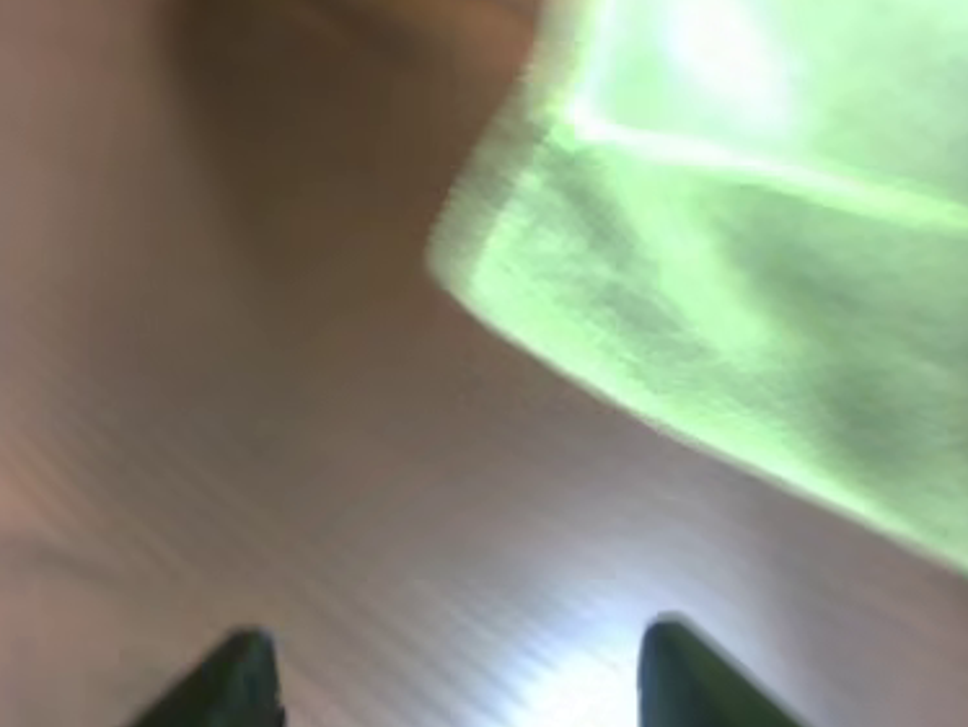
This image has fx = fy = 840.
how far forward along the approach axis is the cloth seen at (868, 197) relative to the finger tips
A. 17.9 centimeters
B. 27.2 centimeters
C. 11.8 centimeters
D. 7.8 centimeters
D.
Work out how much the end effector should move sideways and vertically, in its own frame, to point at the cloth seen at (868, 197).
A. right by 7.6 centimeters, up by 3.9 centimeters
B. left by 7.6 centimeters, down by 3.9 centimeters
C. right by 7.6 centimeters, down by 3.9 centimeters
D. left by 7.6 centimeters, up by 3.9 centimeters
A.
